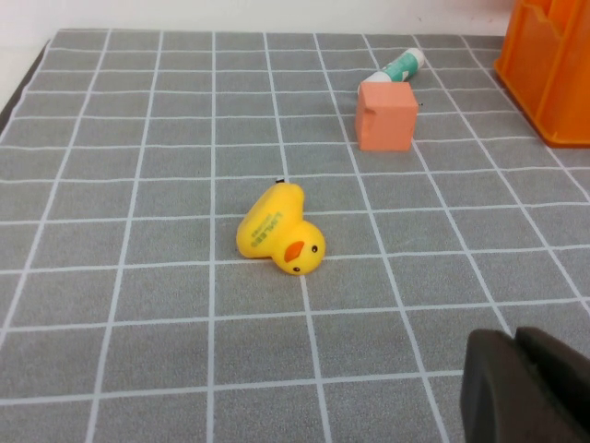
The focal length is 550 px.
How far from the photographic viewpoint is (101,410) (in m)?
0.236

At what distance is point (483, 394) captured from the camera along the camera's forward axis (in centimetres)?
9.7

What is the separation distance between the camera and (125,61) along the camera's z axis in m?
0.497

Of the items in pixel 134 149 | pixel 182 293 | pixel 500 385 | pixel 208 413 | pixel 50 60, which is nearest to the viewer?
pixel 500 385

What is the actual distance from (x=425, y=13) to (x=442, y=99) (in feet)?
0.499

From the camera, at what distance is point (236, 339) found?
0.266 meters

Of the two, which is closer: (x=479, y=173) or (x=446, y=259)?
(x=446, y=259)

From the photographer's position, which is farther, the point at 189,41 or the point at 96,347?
the point at 189,41

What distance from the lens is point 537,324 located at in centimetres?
28.0

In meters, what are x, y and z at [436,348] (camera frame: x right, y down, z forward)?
(0.069, 0.057, 0.268)

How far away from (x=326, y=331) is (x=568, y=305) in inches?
4.99

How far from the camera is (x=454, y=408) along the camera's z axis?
244 mm

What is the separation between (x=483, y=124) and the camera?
43.4cm

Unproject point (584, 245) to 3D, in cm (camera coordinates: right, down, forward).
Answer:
(16.9, 1.0, 32.5)

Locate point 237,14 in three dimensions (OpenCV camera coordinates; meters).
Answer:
(-0.054, -0.212, 0.554)

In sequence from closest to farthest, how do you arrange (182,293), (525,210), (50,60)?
(182,293) < (525,210) < (50,60)

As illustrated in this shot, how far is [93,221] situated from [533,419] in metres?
0.295

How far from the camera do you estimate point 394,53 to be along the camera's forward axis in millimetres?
535

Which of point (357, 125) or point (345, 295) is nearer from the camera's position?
point (345, 295)

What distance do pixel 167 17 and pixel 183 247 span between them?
0.327 metres

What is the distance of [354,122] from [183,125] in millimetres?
130

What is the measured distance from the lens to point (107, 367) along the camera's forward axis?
0.827 ft

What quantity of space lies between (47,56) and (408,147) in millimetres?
330
